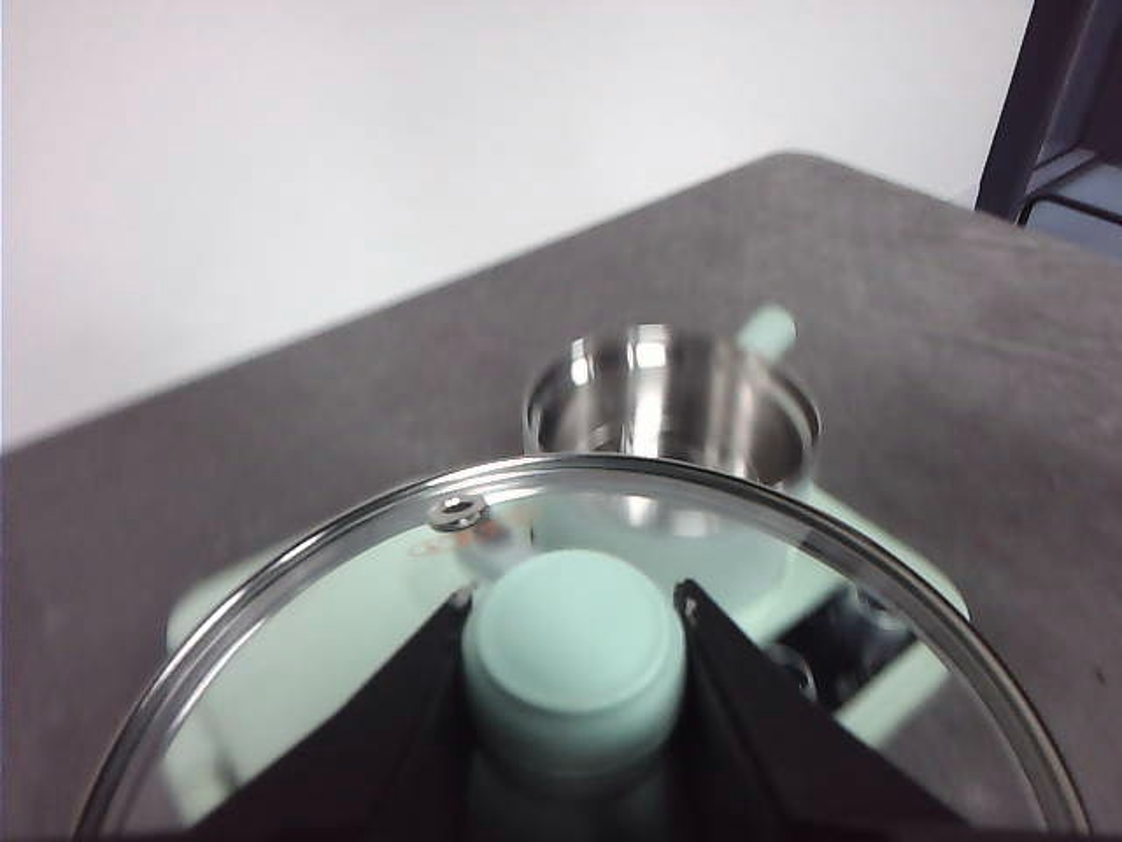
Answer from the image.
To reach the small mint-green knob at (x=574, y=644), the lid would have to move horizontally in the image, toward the left.
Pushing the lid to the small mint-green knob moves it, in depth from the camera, closer
